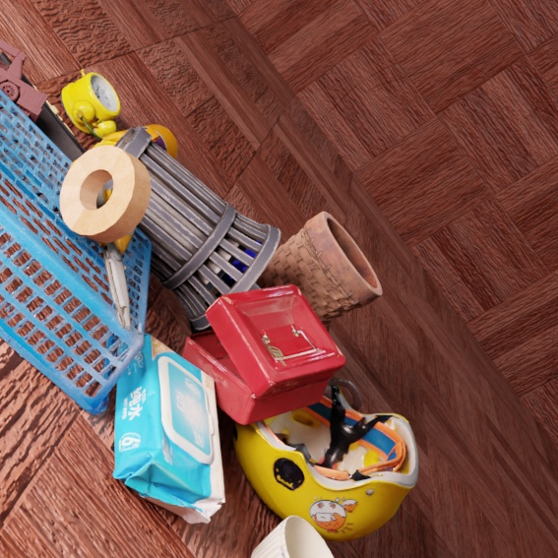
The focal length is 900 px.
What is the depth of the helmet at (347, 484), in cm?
110.8
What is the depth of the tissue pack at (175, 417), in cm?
95.3
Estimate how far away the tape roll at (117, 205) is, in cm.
89.7
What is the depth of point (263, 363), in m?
1.014
